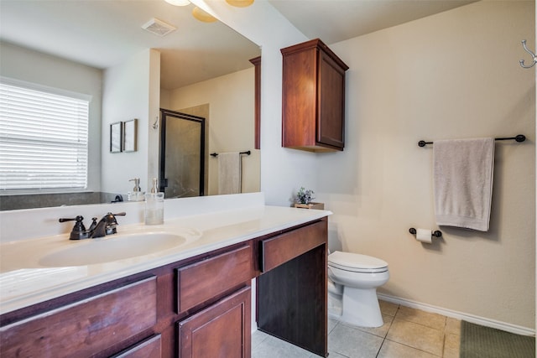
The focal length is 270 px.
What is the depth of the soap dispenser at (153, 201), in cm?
118.0
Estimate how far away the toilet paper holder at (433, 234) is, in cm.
206.8
